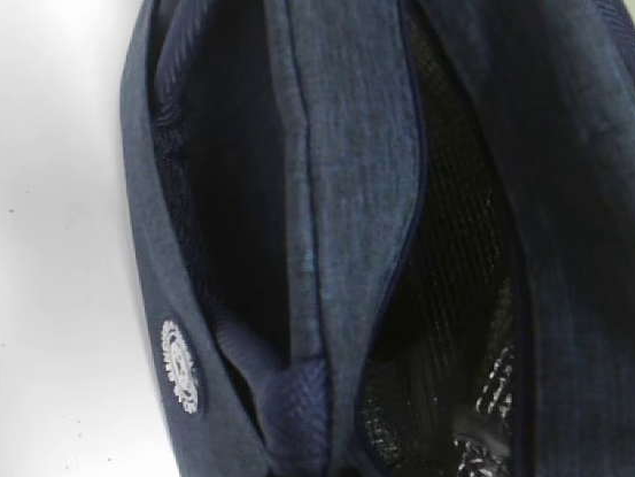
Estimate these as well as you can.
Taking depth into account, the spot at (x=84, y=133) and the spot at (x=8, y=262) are 70 mm apart.
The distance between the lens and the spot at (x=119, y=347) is 261 mm.
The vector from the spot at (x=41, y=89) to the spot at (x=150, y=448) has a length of 179 mm.
